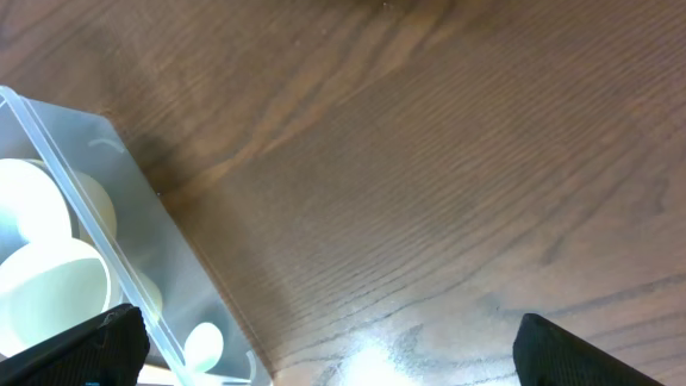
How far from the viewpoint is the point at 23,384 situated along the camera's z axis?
6.1 centimetres

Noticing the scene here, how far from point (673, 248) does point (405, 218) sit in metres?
0.178

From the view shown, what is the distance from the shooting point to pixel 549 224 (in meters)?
0.281

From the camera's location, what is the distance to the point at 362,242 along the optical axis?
31.0 centimetres

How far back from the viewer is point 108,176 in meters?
0.300

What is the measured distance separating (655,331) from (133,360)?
327 millimetres

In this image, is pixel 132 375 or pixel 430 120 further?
pixel 430 120

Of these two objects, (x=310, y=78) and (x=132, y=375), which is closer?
(x=132, y=375)

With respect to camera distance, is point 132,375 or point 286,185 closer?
point 132,375

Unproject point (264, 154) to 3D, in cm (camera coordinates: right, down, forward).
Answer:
(-6.5, -3.2, 32.0)

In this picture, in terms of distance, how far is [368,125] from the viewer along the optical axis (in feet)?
0.988

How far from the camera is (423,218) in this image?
0.980 ft

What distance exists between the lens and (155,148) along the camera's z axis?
1.118 feet

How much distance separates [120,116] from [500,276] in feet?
1.155

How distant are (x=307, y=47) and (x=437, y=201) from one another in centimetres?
15.8

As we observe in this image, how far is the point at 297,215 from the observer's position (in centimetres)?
31.9

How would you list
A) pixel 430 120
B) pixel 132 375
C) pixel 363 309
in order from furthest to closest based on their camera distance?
pixel 363 309 → pixel 430 120 → pixel 132 375

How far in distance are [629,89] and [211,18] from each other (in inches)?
12.42

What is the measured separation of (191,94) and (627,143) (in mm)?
333

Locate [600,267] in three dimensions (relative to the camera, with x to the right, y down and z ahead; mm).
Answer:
(181, 52, 277)

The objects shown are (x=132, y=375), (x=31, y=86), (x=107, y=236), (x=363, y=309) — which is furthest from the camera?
(x=31, y=86)

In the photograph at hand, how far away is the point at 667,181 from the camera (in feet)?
0.868

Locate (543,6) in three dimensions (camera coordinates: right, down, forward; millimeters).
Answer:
(137, -128, 271)
